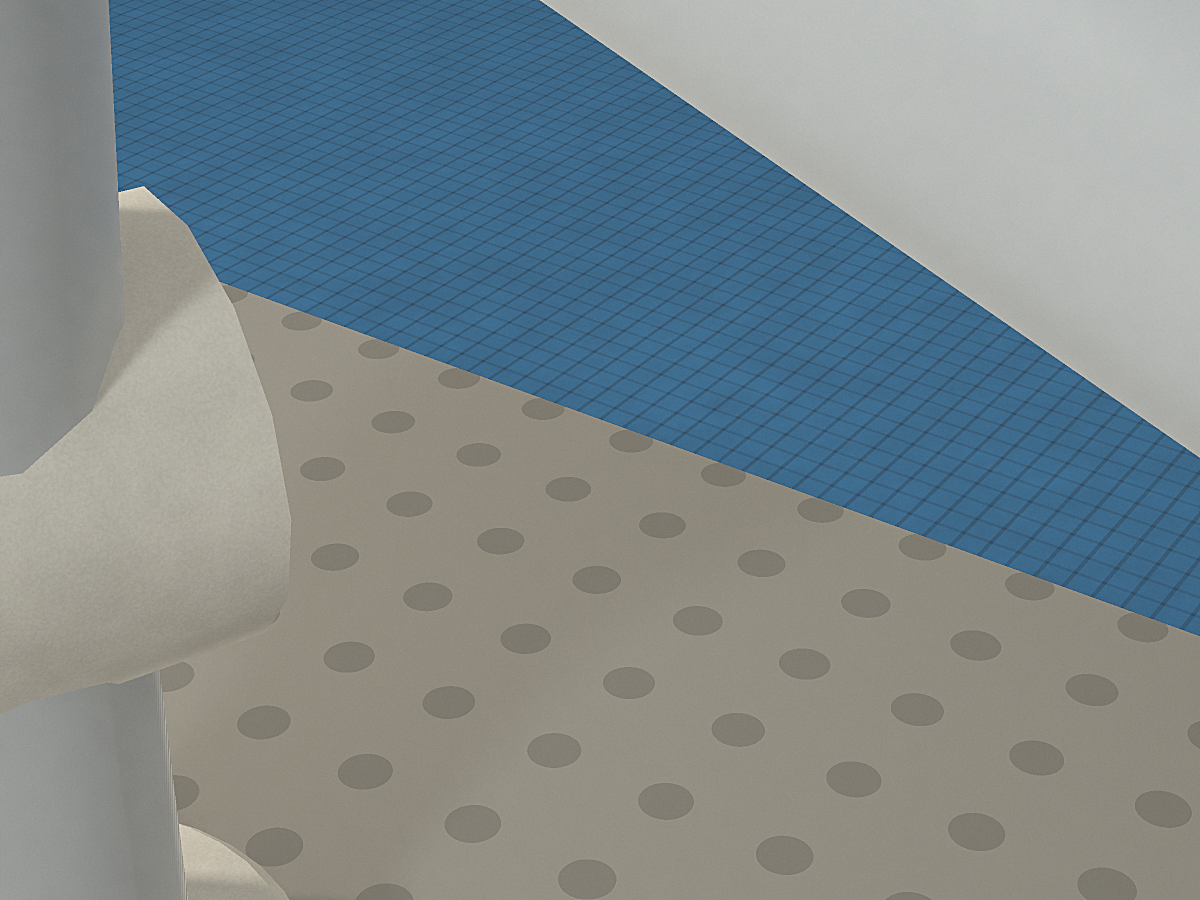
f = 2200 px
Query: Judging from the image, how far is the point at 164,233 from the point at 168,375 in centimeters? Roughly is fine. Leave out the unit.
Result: 3
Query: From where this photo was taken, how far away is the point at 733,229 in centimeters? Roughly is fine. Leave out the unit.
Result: 254
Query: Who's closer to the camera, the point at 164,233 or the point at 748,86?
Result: point at 748,86
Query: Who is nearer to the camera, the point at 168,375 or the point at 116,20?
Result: point at 168,375
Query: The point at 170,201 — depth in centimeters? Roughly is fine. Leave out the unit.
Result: 259
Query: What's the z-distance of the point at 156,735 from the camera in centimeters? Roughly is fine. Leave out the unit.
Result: 49
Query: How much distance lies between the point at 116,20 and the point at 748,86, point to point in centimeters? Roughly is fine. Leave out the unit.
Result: 296
